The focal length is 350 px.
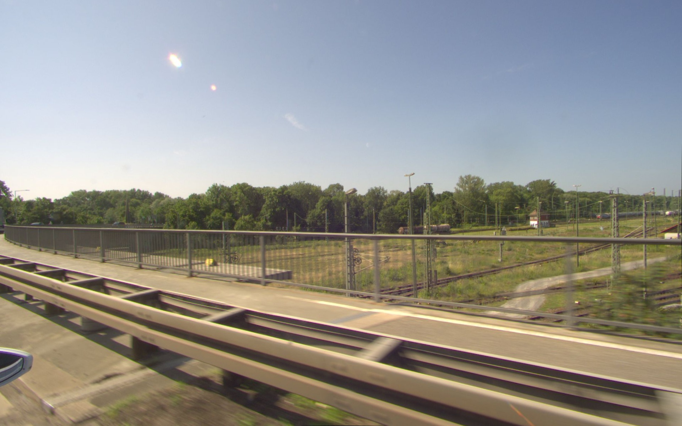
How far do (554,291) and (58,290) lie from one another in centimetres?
4670

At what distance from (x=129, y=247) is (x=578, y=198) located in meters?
61.5

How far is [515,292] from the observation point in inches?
1596

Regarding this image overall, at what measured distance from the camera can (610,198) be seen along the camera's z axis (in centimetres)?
3980

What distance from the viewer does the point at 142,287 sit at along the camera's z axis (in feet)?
21.6

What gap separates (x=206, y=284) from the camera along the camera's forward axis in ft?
22.0

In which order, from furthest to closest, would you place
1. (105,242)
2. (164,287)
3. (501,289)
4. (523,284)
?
1. (523,284)
2. (501,289)
3. (105,242)
4. (164,287)

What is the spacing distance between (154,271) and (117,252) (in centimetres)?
249

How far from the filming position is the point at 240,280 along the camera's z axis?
700 centimetres

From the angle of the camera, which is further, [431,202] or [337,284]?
[431,202]

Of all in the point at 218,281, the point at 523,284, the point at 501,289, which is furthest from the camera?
the point at 523,284

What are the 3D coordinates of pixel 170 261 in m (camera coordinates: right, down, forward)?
(-4.02, 0.96, 8.22)

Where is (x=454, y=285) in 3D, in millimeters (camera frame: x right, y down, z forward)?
(13667, 7706, 42028)

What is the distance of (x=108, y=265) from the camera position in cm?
956

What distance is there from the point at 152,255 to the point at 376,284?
1576 inches

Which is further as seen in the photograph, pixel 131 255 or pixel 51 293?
pixel 131 255

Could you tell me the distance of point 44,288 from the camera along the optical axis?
172 inches

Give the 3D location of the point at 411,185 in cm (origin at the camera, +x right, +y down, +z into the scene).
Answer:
(596, -280, 2986)

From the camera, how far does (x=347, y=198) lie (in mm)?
17690

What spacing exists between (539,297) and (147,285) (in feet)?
134

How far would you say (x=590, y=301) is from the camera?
3619 cm

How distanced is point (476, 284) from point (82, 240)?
1642 inches

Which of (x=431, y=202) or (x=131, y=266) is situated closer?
(x=131, y=266)
